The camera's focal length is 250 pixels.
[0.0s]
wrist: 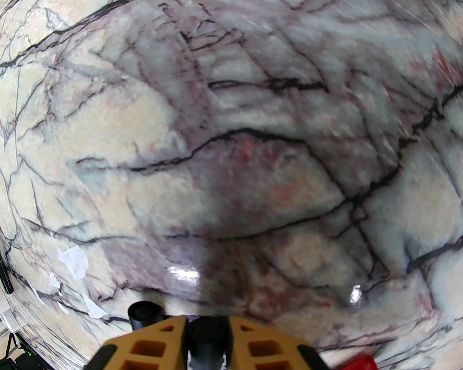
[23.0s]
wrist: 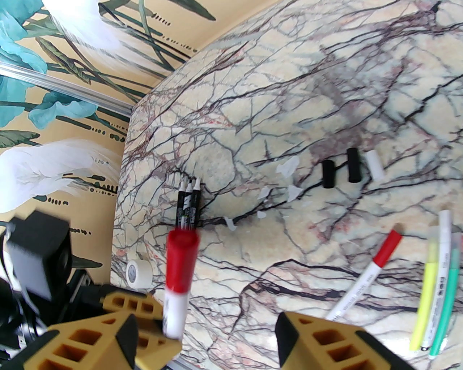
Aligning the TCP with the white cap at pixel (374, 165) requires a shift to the right.
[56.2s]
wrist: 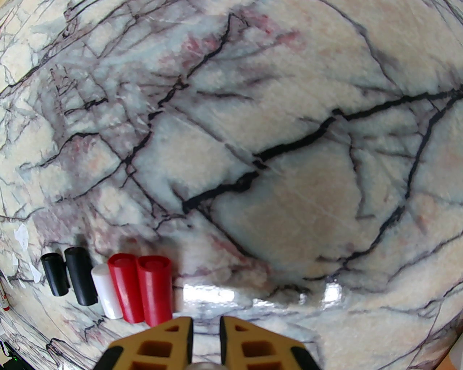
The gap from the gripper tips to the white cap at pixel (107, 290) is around 2.5 inches.
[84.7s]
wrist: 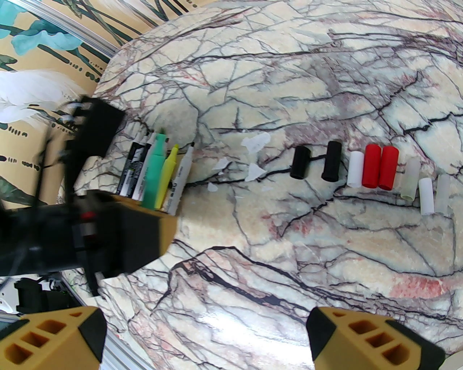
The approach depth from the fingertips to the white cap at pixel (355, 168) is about 4.6 inches.
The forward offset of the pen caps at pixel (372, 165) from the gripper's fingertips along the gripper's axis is 4.3 inches.
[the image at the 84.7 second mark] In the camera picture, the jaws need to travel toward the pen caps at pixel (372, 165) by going up.
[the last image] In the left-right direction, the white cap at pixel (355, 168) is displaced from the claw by 5.0 inches to the right.
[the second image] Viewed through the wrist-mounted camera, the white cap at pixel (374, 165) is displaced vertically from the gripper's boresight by 0.4 inches up.
